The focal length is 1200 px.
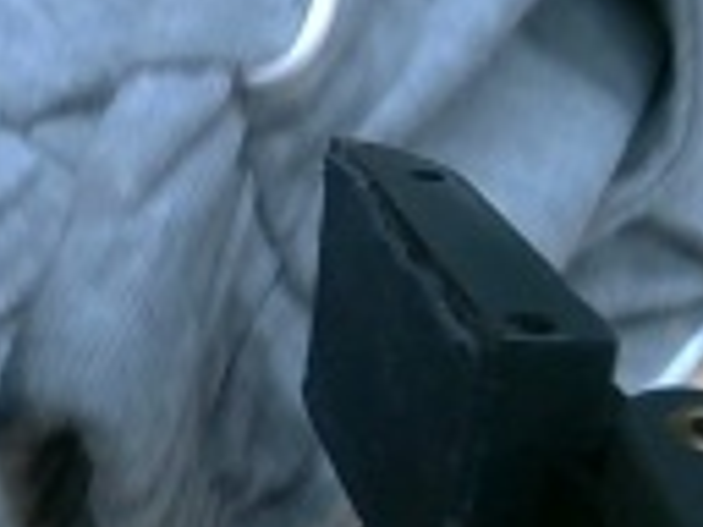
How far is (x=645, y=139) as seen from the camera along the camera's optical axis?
0.175 metres

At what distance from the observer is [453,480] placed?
79mm

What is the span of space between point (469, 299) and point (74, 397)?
34 millimetres

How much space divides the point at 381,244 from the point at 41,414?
0.031 m

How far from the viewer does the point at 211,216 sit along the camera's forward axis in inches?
4.14

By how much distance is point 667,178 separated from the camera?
0.582ft

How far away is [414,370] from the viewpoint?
3.31 inches

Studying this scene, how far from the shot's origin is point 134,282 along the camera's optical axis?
9.9 centimetres

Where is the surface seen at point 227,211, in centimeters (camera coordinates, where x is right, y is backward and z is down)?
(-1.1, -10.9, -0.5)

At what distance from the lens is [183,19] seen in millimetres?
116

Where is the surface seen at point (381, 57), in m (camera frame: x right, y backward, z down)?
(0.003, -0.128, -0.022)

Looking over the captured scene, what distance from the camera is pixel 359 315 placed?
0.093 meters

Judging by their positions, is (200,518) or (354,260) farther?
(200,518)

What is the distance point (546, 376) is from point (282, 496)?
5.5cm

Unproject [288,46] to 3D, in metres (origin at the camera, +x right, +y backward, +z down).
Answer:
(-0.006, -0.115, -0.021)

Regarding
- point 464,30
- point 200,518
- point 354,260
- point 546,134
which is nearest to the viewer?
point 354,260

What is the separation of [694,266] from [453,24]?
6.2cm

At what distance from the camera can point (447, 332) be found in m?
0.080

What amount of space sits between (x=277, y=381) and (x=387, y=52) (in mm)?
36

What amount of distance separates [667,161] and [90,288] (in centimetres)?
9.9

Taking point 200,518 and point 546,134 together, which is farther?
point 546,134

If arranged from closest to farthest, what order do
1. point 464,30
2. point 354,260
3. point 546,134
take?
point 354,260 < point 464,30 < point 546,134
